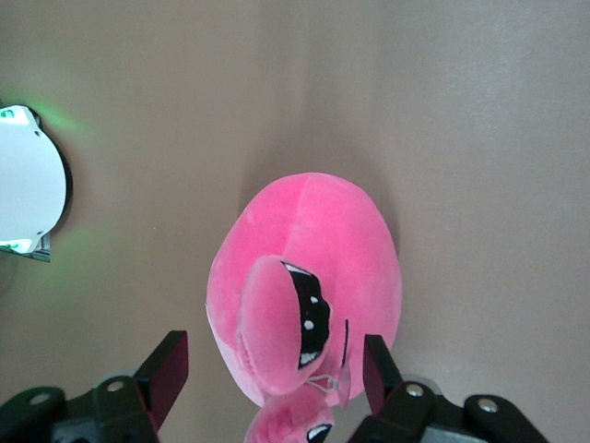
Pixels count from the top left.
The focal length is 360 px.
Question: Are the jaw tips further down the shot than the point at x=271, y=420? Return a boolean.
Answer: false

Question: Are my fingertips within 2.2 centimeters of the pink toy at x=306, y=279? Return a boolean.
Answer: false

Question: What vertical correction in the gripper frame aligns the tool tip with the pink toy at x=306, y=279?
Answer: 3.5 centimeters up

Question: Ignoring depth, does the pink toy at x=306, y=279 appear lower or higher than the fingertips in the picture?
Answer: higher

